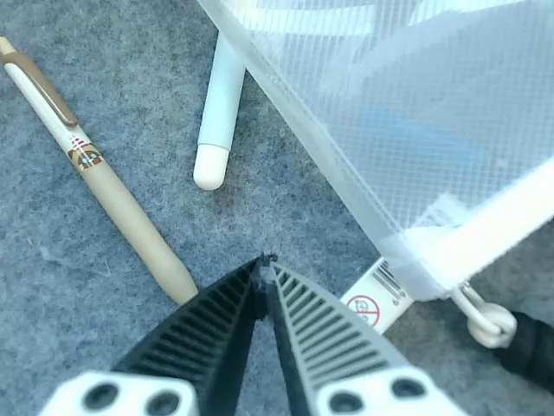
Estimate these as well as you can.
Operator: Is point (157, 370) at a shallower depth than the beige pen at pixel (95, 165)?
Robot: yes
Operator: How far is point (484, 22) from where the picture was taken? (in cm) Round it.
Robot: 13 centimeters
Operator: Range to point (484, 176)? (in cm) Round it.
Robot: 13 centimeters
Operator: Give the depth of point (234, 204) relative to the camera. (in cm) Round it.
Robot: 14 centimeters
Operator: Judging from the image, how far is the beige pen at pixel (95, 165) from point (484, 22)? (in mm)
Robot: 143 millimeters
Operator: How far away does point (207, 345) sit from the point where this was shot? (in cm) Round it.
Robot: 9 centimeters
